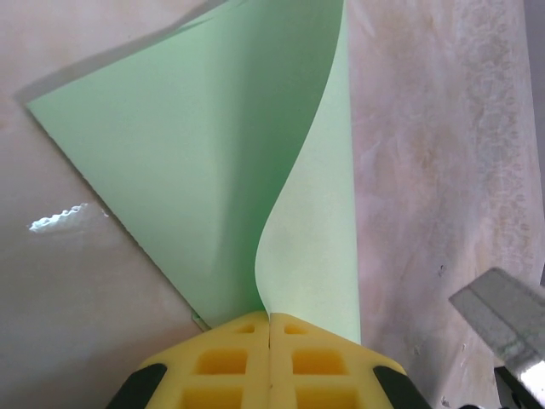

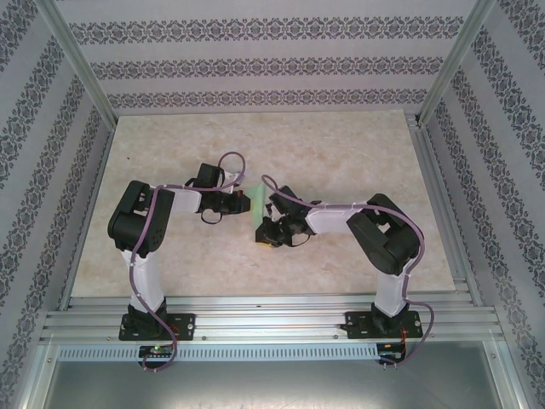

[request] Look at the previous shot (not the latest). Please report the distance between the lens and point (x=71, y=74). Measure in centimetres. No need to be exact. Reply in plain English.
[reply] Approximately 7cm.
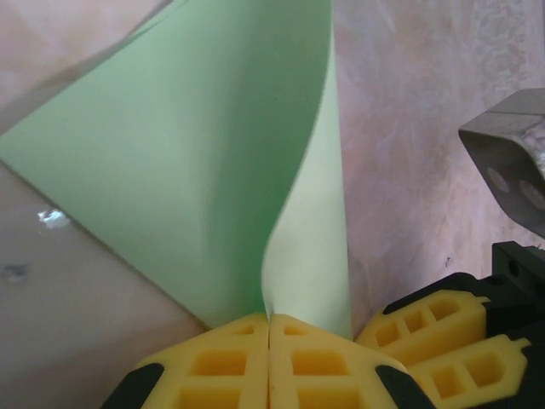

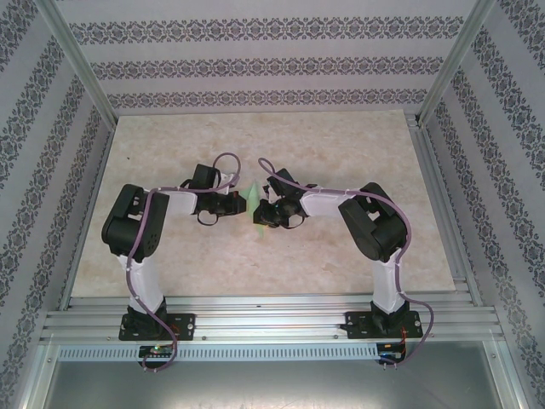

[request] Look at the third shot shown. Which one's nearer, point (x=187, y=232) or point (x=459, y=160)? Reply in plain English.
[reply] It looks like point (x=187, y=232) is nearer.
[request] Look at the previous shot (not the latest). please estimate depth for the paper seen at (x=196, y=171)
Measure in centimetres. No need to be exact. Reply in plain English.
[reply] The camera is 9cm from the paper seen at (x=196, y=171).
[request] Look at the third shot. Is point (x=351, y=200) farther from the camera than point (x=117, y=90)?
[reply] yes
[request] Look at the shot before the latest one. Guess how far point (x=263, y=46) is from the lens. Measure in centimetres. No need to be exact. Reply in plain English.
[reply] Close to 10cm.
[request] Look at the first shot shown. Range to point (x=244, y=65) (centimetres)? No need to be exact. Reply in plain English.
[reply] It's 10cm away.
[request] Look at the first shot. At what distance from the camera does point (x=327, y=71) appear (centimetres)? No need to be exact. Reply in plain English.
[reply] Around 12cm.
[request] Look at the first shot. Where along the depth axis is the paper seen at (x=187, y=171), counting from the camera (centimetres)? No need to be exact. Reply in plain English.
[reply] About 8cm from the camera.
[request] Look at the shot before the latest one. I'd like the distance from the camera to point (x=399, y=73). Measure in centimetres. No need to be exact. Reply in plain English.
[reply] Depth: 17cm.
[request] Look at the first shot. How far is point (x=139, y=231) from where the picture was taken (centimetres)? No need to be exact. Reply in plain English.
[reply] 8cm or so.
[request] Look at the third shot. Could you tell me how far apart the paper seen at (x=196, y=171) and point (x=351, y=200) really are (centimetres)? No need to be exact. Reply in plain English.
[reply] Around 7cm.
